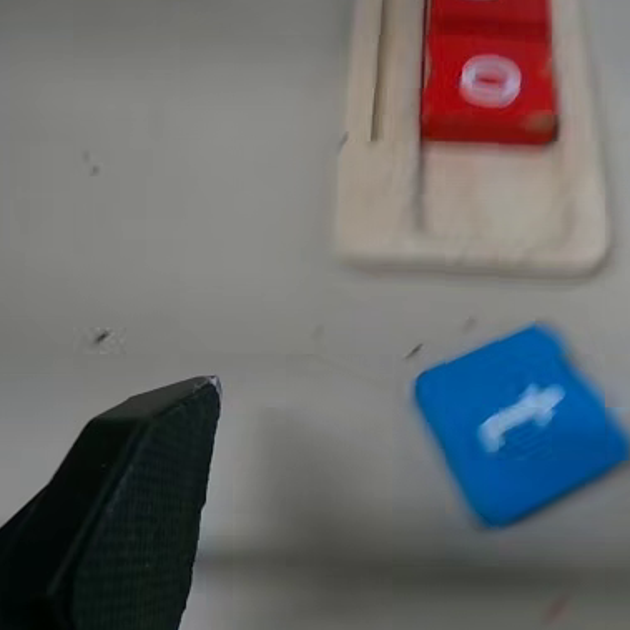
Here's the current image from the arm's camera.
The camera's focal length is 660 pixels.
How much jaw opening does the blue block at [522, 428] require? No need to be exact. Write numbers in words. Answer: three centimetres
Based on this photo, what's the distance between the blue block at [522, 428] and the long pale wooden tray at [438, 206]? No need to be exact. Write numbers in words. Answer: five centimetres
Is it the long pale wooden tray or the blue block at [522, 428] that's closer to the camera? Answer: the blue block
